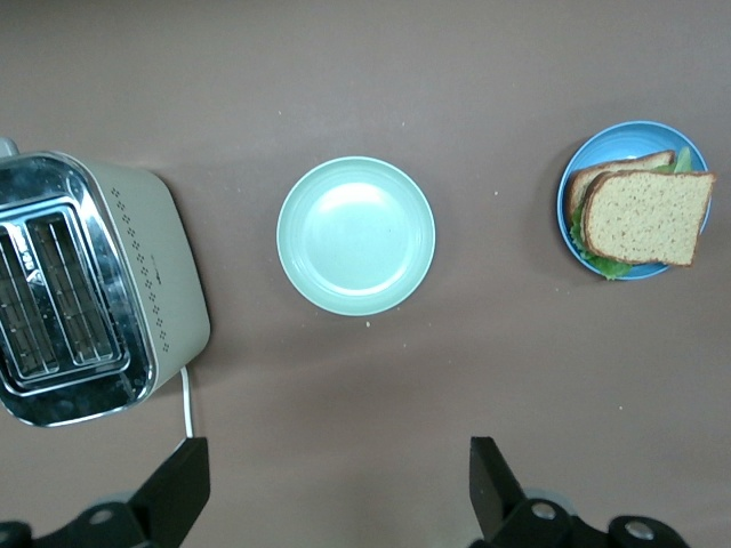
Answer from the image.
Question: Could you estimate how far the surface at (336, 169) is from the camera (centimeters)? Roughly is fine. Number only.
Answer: 54

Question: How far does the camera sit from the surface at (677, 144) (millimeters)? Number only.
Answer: 560

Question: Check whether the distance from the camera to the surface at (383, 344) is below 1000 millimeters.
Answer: Yep.

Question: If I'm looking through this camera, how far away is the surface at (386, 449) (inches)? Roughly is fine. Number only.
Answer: 25

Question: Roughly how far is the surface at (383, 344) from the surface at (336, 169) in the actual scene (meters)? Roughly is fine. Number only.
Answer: 0.24

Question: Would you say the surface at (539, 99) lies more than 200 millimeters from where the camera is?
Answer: Yep.

